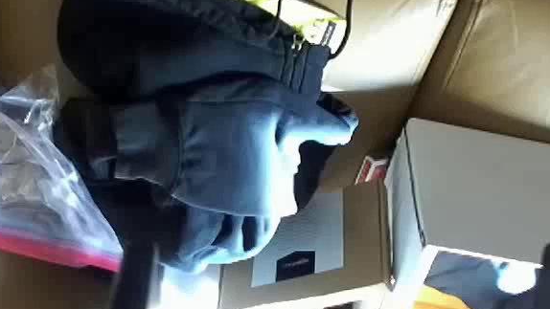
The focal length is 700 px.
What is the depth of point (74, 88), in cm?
86.9
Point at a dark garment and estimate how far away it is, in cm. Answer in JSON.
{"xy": [210, 125], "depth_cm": 75.1}
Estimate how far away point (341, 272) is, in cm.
88.4
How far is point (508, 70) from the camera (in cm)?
90.2
